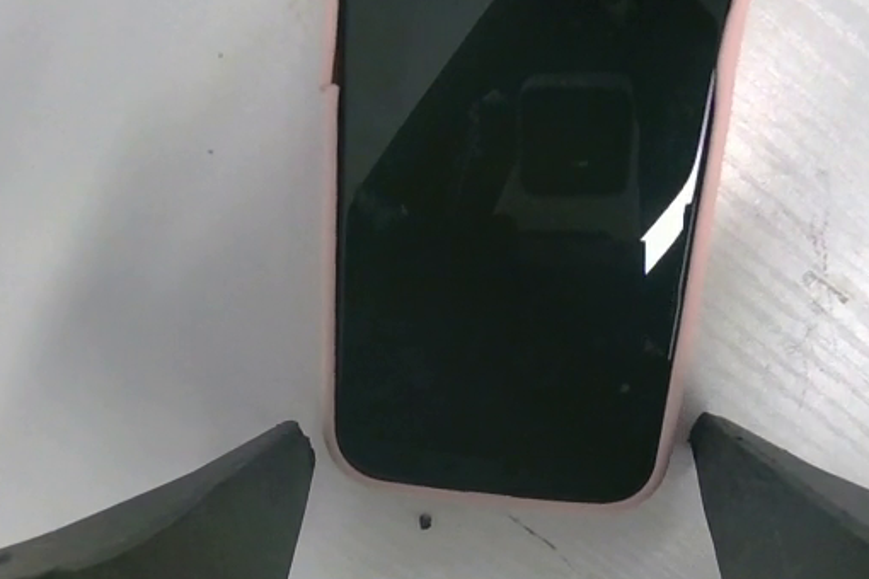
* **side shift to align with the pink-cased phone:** Right by 0.003 m.
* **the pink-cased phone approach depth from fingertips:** 0.025 m.
